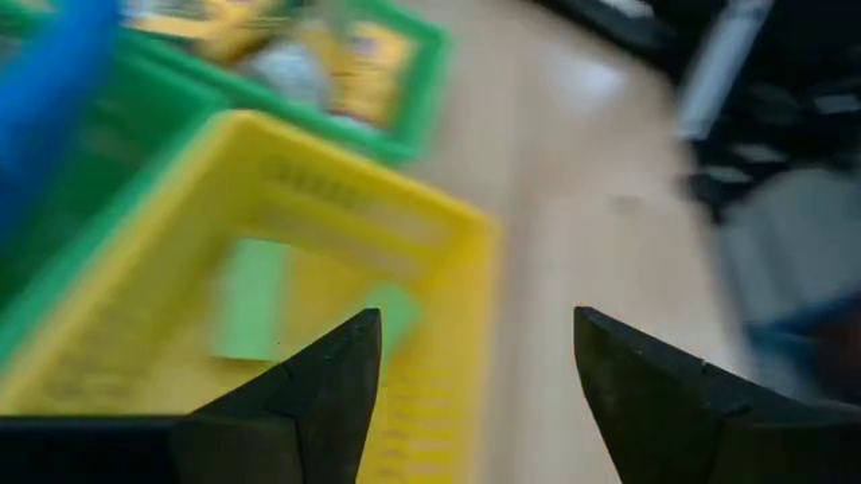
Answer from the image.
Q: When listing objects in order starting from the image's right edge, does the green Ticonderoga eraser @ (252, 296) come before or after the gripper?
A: after
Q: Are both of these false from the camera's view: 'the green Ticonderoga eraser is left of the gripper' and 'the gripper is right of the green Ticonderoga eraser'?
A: no
